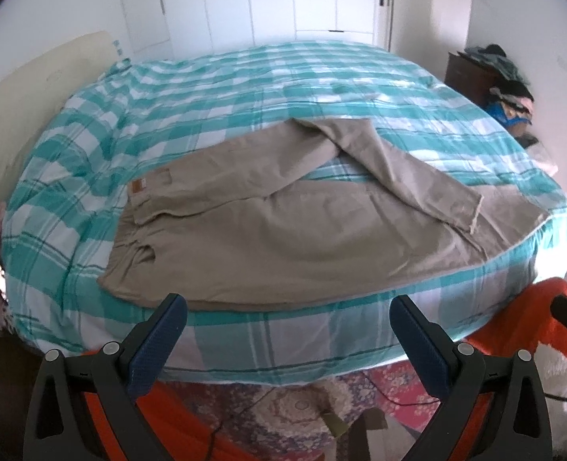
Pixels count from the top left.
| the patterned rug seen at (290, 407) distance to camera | 585 millimetres |
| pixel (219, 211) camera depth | 415 millimetres |
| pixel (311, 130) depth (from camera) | 541 millimetres |
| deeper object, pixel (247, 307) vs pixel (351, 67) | pixel (351, 67) |
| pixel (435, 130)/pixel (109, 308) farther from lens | pixel (435, 130) |
